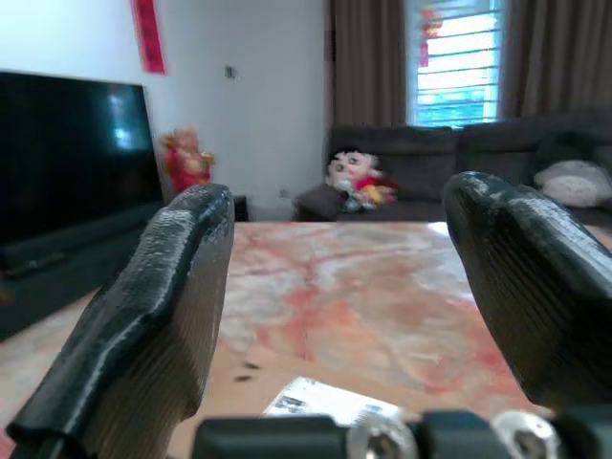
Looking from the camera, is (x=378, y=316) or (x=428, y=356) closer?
(x=428, y=356)

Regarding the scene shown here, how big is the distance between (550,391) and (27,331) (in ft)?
2.180

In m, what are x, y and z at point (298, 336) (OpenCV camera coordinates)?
(-0.006, 0.139, 0.480)

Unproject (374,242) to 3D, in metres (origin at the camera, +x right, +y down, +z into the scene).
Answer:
(0.147, 0.040, 0.808)

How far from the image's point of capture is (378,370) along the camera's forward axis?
40.3 centimetres

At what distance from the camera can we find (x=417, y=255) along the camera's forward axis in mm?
714

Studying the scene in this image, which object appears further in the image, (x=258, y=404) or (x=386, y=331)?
(x=386, y=331)

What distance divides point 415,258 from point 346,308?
220 mm

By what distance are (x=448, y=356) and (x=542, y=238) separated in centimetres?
39.9

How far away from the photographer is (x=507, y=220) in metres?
0.069

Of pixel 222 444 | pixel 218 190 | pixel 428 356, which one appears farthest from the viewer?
pixel 428 356

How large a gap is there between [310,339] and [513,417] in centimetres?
43.1

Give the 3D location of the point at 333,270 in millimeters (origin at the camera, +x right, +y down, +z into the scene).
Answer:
(52, 82, 677)

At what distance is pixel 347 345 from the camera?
1.481ft

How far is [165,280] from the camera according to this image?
0.059 meters

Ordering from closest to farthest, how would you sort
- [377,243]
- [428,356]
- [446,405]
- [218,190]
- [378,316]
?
[218,190] → [446,405] → [428,356] → [378,316] → [377,243]

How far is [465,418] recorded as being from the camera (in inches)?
2.01

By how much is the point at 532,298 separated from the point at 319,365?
1.221ft

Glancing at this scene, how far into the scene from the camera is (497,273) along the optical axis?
74mm

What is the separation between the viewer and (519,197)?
71 mm

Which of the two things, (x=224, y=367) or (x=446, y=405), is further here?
(x=224, y=367)

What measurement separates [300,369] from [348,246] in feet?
1.383

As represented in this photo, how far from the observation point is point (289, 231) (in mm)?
933
